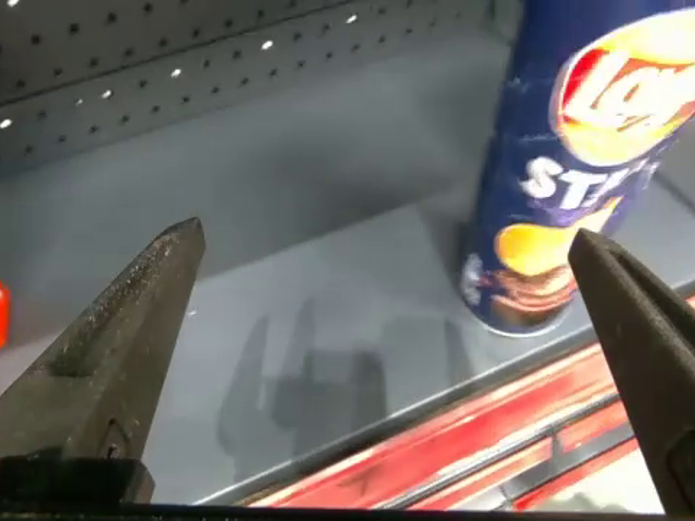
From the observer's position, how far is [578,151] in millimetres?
162

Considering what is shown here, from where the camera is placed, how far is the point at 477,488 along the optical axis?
25.2 cm

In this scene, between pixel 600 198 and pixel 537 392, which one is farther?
pixel 537 392

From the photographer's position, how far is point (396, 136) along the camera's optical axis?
0.369m

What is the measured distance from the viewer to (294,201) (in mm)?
337

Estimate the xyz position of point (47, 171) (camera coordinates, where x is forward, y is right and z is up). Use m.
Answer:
(0.378, -0.240, 0.071)

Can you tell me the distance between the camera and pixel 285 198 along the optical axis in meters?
0.339

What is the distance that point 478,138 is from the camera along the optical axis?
0.362 meters

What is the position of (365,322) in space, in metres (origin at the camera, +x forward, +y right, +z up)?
(0.279, 0.011, -0.036)

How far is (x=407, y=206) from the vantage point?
12.91 inches

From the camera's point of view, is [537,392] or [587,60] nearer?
[587,60]

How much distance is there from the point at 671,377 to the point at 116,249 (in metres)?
0.323

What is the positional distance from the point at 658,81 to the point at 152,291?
0.147 meters

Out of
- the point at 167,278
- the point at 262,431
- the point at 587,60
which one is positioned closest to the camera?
the point at 167,278

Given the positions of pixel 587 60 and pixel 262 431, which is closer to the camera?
pixel 587 60

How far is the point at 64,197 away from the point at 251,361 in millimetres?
211

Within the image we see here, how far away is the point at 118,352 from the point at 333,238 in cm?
23.5

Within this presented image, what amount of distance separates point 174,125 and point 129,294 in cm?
33.9

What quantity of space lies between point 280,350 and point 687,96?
21.6 centimetres

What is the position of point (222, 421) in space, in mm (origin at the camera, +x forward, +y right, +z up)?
(250, -66, -85)

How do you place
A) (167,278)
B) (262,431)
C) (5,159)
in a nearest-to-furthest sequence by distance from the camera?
(167,278), (262,431), (5,159)

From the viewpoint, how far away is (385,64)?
0.424 m

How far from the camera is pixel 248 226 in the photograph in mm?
326
